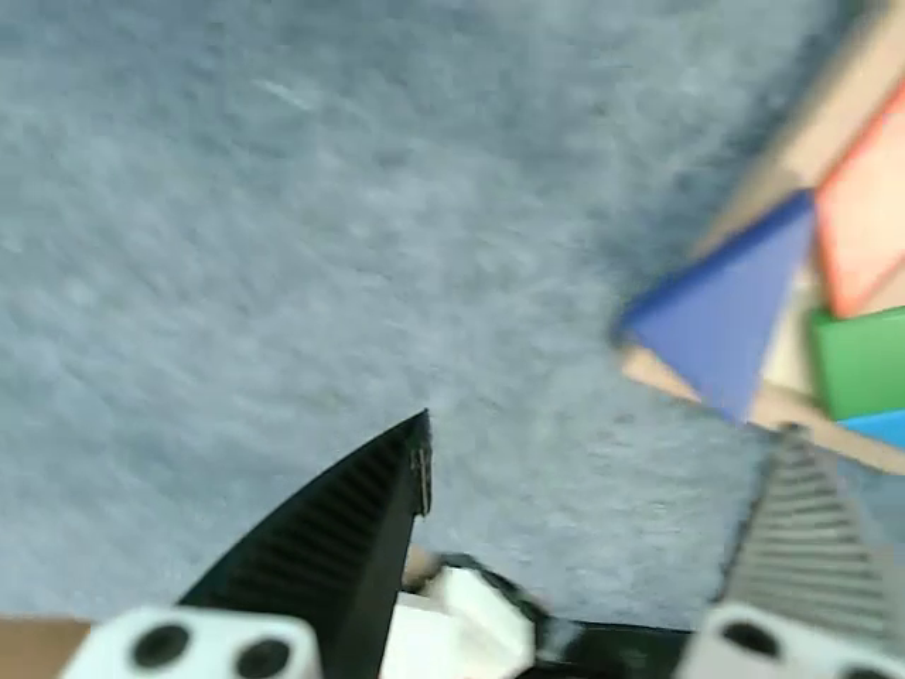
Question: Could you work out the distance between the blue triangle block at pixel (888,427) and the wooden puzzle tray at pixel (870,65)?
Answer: ~0.099 m

